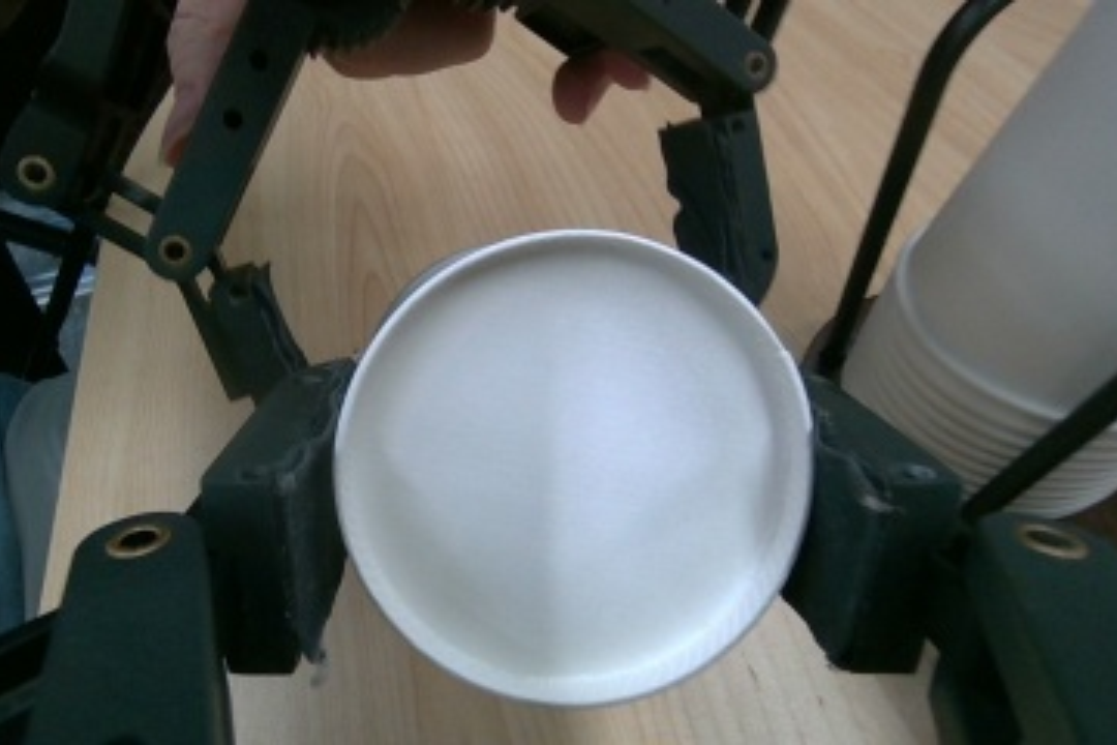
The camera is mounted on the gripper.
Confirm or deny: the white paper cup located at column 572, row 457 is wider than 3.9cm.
yes
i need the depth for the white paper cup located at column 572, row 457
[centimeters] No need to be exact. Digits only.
8
